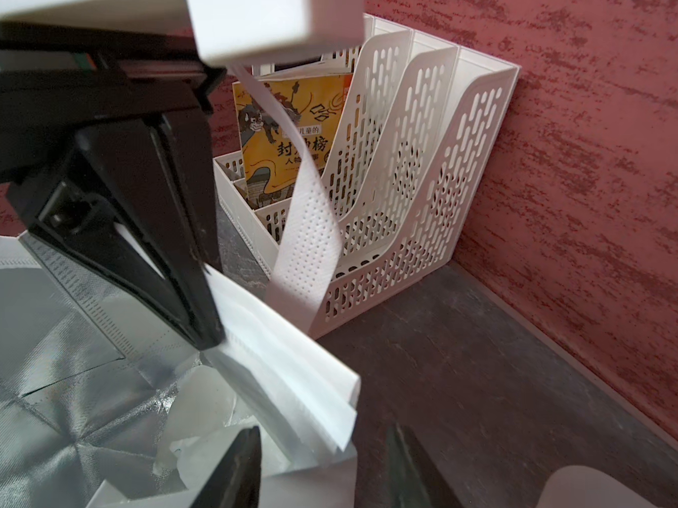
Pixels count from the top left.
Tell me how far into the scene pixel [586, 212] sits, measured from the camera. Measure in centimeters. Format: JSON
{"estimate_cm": 40.0}
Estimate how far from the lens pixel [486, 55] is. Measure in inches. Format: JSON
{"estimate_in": 15.4}
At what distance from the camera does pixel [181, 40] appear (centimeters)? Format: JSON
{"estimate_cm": 12.4}
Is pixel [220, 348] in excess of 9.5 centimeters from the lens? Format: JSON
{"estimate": true}
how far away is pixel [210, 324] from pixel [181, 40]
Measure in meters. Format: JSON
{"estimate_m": 0.099}
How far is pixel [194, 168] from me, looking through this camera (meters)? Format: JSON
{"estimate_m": 0.117}
